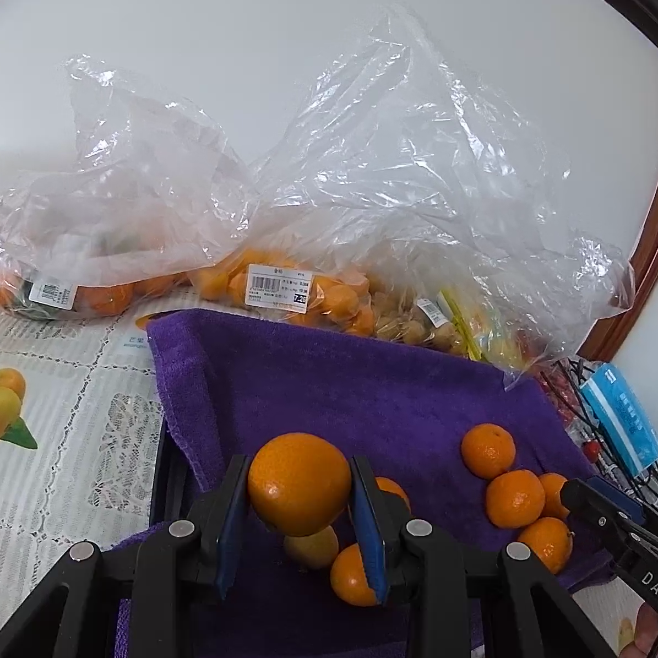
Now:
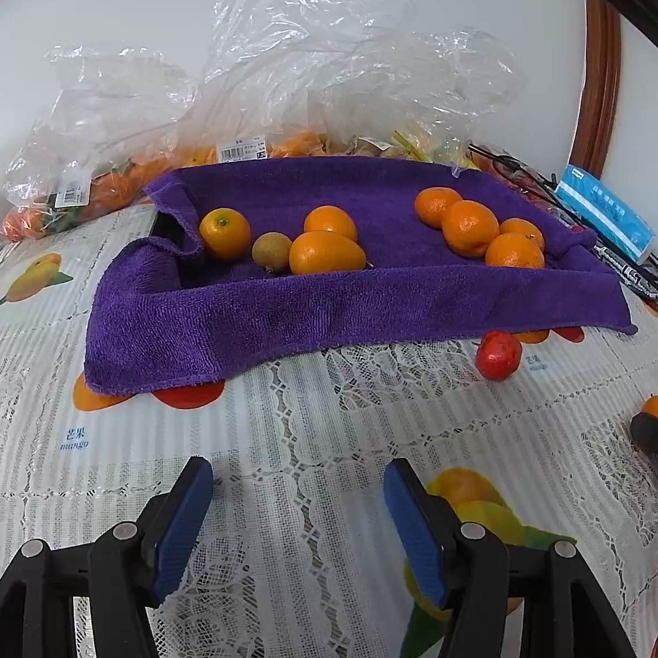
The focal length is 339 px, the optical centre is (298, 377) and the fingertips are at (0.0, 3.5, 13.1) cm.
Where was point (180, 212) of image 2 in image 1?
[193, 441]
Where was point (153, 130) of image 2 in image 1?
[179, 238]
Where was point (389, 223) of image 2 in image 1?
[430, 464]
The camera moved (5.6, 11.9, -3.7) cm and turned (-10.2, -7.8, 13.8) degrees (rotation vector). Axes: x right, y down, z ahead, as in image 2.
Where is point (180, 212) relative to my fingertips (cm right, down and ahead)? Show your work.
Same point in image 1: (193, 441)
Lens distortion: too large to triangulate
Estimated depth ≈ 18.9 cm
Right of the camera ≈ -7.6 cm
Down from the camera ≈ -10.6 cm
Offset = (right, down, depth) - fingertips = (-7.6, -10.6, 18.9) - (0.0, 3.5, 13.1) = (-7.6, -14.1, 5.8) cm
Would the fingertips close on that exact spot? no
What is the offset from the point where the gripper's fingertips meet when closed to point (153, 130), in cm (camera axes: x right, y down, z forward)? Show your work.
Same point in image 1: (179, 238)
Lens distortion: too large to triangulate
Estimated depth ≈ 19.8 cm
Right of the camera ≈ -11.6 cm
Down from the camera ≈ -19.8 cm
Offset = (right, down, depth) - fingertips = (-11.6, -19.8, 19.8) - (0.0, 3.5, 13.1) = (-11.6, -23.3, 6.7) cm
Would the fingertips close on that exact spot? no
